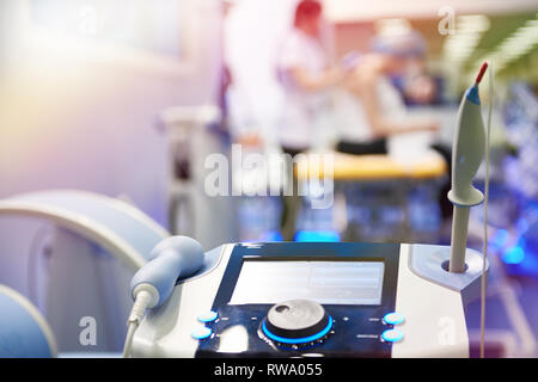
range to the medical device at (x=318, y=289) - 83 cm
